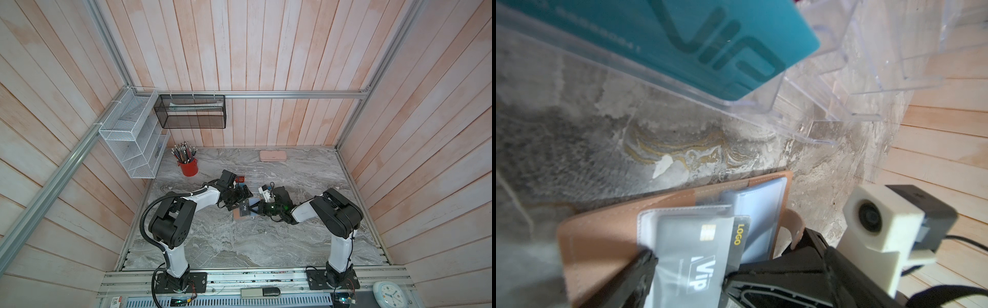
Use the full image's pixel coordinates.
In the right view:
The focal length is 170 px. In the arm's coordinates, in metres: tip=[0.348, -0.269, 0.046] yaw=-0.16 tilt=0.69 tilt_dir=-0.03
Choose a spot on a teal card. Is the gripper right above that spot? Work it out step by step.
Teal card: pixel (709, 40)
Spot straight below the gripper: (719, 234)
Offset right in the picture ≈ -0.011 m
Offset up in the picture ≈ 0.094 m
Picture right, in the arm's axes = (cos(yaw), sin(yaw)) = (cos(-0.16), sin(-0.16)) = (0.987, -0.159)
Picture up, in the arm's axes = (-sin(yaw), cos(yaw)) = (0.159, 0.987)
Move = offset right * picture right + offset up * picture up = -0.011 * (0.987, -0.159) + 0.094 * (0.159, 0.987) = (0.004, 0.095) m
Goal = tip + move = (0.348, -0.269) + (0.004, 0.095) = (0.352, -0.174) m
Distance to move = sqrt(0.004^2 + 0.095^2) = 0.095 m
Lined up (within 0.02 m)? 0.095 >= 0.02, so no
